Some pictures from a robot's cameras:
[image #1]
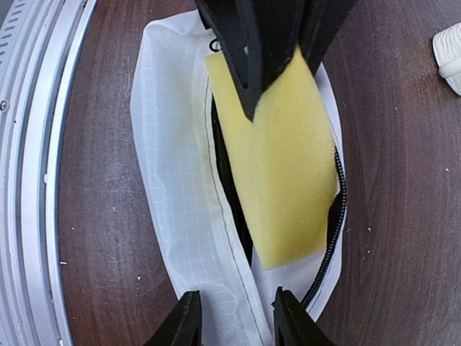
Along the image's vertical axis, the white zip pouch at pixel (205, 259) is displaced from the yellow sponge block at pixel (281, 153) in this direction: down.
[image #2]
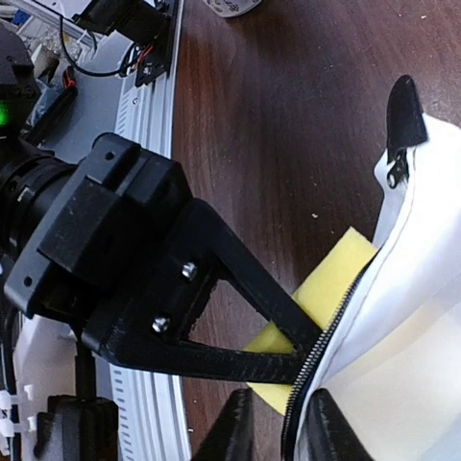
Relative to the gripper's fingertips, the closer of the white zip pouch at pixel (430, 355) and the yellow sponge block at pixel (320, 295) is the yellow sponge block.
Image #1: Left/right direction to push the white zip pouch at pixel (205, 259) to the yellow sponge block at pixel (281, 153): right.
